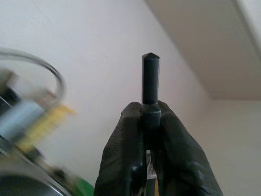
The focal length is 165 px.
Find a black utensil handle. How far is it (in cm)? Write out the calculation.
Position in the image: (150, 78)
Edges: (151, 52), (151, 103)
Size in pixels = 103 − 52 = 51 px
Actual size ≈ 2.4 cm
Distance = focal length × actual size / size in pixels = 165 × 2.4 / 51 = 7.8 cm
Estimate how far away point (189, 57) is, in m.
0.825
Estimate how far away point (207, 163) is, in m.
0.062
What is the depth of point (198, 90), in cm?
88.2
